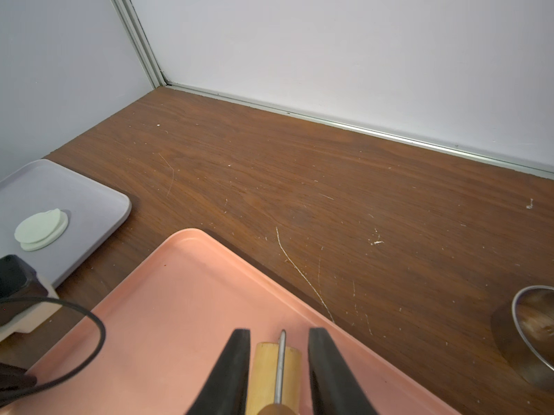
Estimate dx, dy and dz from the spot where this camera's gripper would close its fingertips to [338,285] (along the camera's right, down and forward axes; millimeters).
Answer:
(70, 28, 162)

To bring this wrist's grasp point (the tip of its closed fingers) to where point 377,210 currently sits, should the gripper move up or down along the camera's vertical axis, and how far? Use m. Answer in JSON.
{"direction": "up", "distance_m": 0.048}

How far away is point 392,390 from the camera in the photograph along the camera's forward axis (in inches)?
7.72

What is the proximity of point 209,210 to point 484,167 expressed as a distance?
403 mm

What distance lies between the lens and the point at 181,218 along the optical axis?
0.338 meters

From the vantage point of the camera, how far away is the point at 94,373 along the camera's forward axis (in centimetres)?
21.9

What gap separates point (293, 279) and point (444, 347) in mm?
148

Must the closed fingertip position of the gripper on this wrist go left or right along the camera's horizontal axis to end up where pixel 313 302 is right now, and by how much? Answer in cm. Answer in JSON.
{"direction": "right", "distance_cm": 4.2}

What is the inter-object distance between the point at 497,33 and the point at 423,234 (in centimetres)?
24.2

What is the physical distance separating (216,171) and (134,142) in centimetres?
22.7

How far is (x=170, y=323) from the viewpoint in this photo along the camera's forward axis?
244 millimetres

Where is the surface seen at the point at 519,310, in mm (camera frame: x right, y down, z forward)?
(228, 91, 226)

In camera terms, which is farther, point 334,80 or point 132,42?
point 132,42

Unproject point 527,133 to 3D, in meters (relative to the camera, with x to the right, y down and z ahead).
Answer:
(0.347, -0.096, 0.337)

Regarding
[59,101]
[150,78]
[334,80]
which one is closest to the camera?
[334,80]

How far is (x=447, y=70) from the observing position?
1.111 ft

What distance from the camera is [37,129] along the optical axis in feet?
1.619

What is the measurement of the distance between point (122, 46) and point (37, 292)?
0.638 metres

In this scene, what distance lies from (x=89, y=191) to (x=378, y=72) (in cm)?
52.4

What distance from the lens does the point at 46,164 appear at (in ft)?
1.508

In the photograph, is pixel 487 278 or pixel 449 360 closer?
pixel 449 360

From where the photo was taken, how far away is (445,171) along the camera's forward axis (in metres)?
0.349

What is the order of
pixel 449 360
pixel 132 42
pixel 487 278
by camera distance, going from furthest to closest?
1. pixel 132 42
2. pixel 487 278
3. pixel 449 360

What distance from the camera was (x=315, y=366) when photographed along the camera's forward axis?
67mm

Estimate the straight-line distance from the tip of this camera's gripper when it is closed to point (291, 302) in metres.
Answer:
0.158

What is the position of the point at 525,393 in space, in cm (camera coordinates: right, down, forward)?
(19.8, 13.9, 19.0)

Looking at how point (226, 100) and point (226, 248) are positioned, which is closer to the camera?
point (226, 248)
